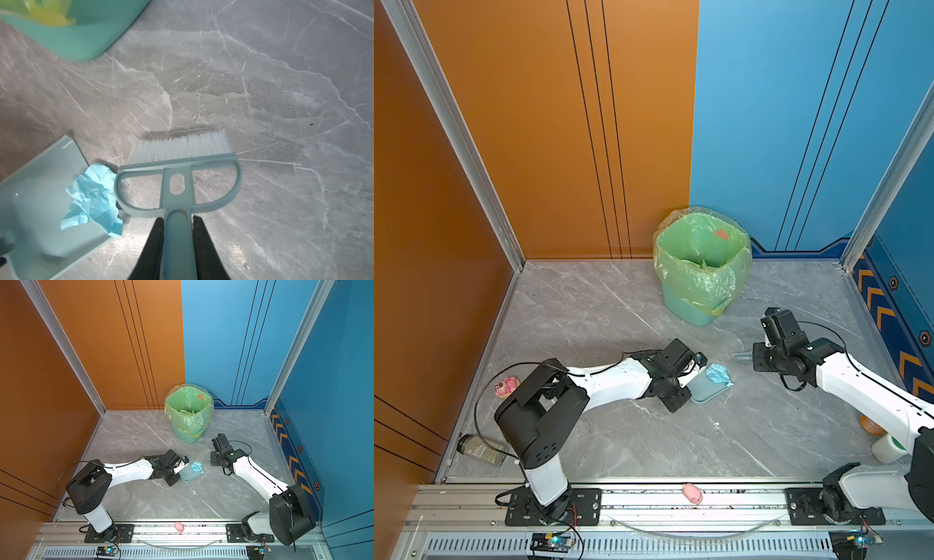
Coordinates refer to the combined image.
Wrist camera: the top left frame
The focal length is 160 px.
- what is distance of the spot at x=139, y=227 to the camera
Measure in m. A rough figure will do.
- 0.19m
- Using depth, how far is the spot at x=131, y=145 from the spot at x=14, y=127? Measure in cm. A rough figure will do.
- 17cm
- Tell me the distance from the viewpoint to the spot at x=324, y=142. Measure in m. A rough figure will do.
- 0.19m
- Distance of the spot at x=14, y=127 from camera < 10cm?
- no
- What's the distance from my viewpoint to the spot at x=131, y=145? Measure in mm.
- 197mm
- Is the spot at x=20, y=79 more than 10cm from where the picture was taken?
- yes
